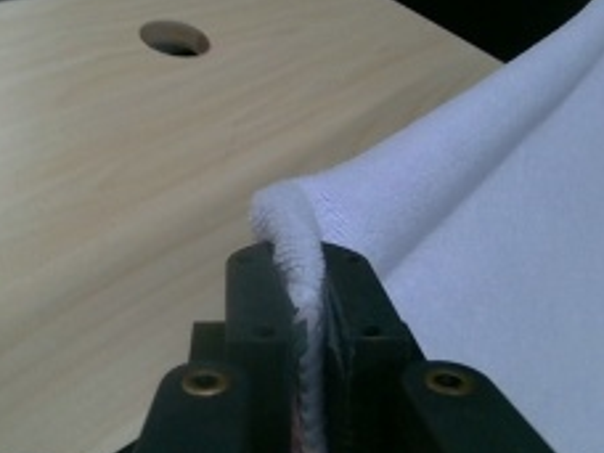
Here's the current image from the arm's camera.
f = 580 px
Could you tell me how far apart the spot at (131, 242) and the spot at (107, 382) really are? roughly 7.3 cm
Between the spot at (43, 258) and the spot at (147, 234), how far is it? roughly 4.8 cm
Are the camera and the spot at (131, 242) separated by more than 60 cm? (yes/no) no
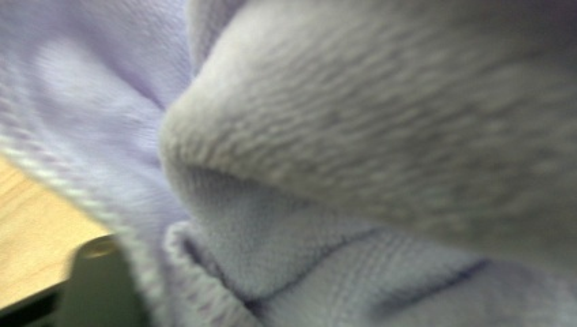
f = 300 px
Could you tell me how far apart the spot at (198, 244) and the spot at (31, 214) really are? roughly 7.5 cm
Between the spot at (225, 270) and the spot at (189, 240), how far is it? roughly 1.2 cm
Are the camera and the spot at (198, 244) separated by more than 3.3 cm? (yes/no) yes
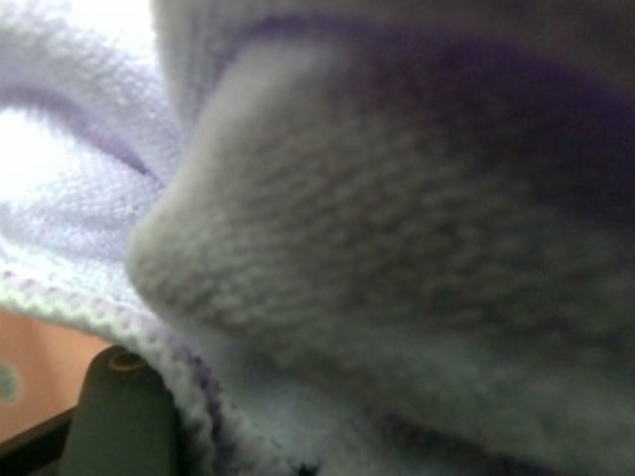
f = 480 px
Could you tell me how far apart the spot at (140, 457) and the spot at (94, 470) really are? roughly 0.5 cm
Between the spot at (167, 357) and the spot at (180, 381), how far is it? roughly 0.4 cm
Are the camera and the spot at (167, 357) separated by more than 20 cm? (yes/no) no
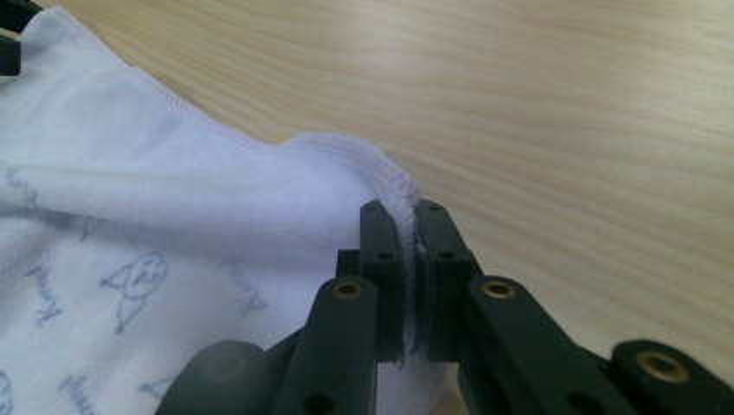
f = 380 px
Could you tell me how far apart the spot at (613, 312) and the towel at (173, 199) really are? roughly 15.3 cm
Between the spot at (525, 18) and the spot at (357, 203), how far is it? roughly 13.5 cm
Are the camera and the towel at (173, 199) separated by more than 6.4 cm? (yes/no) yes
